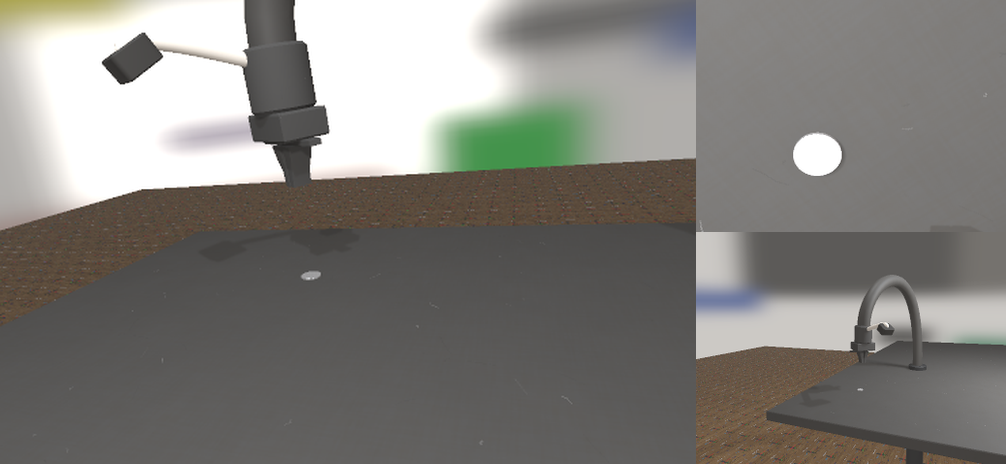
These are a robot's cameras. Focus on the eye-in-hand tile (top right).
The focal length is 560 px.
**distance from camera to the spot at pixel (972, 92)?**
9.9 in.

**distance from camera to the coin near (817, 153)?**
10.1 in.

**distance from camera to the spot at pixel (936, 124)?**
10.1 in.

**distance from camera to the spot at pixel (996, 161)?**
10.5 in.

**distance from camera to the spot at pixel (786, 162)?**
10.2 in.

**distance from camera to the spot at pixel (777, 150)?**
10.1 in.

